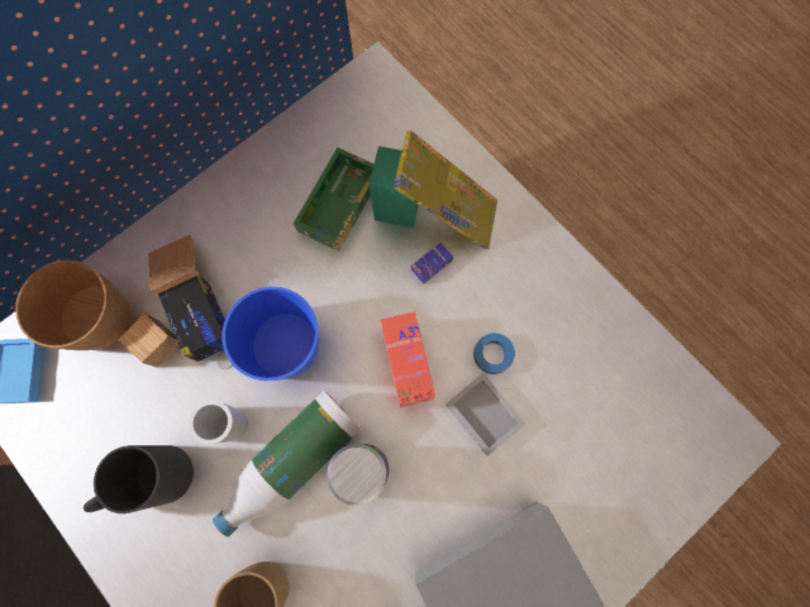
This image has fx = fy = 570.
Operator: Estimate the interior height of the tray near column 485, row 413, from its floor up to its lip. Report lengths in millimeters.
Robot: 11 mm
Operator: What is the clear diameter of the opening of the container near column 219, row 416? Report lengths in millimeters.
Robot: 42 mm
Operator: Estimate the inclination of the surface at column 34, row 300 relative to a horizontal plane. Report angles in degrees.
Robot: 85 degrees
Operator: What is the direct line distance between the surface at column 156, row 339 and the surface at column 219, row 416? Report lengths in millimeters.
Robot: 130 mm
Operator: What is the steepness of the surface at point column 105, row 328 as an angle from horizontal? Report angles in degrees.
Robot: 85 degrees
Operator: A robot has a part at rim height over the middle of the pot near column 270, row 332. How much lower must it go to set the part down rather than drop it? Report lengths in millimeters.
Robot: 87 mm
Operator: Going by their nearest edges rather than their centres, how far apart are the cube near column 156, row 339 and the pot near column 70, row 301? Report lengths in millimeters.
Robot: 16 mm
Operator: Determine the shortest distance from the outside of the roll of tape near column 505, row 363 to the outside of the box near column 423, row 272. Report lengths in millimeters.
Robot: 111 mm
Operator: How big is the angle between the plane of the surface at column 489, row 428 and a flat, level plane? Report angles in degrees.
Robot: 0 degrees
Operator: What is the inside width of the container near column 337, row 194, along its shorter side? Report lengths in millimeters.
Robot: 56 mm
